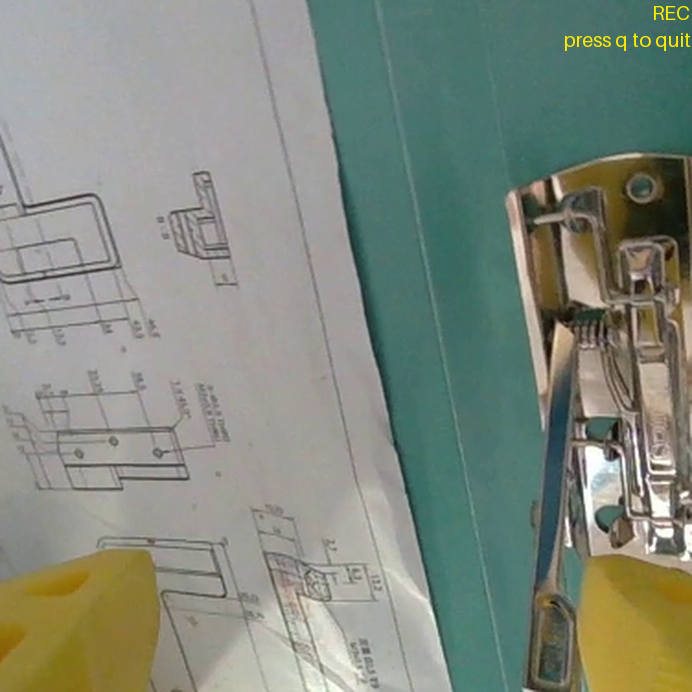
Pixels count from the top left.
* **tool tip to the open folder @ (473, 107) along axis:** 0.080 m.
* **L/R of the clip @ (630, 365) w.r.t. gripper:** Right.
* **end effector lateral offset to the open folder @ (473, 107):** Right: 0.021 m.
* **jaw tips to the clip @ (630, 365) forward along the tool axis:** 0.050 m.
